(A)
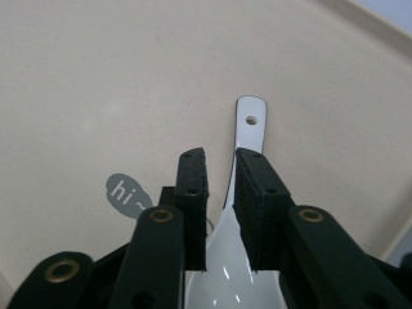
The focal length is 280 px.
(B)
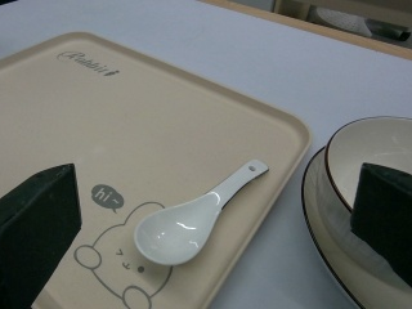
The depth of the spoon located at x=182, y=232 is 7.9 inches.
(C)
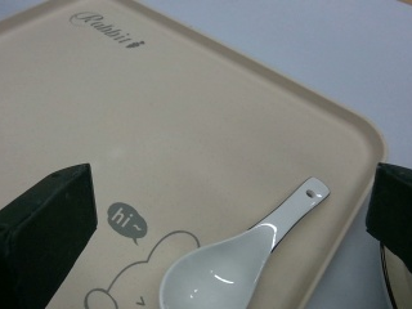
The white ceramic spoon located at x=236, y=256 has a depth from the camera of 6.5 inches.
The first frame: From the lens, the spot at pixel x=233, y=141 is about 6.3 inches away.
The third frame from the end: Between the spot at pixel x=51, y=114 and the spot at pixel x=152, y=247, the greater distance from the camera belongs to the spot at pixel x=51, y=114.
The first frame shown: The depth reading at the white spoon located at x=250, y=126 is 6.3 inches.
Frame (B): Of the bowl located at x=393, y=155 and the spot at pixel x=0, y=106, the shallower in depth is the bowl located at x=393, y=155.
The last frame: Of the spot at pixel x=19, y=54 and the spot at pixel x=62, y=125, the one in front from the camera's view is the spot at pixel x=62, y=125.
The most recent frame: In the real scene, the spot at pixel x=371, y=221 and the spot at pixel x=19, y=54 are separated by 12.9 inches, point to point.
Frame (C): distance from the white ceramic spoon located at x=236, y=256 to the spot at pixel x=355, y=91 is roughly 7.7 inches
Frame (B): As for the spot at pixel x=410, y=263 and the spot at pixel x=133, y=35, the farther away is the spot at pixel x=133, y=35.
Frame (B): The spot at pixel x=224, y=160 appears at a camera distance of 10.1 inches.
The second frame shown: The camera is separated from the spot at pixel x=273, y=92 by 13.3 inches.
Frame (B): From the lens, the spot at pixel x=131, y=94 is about 12.5 inches away.
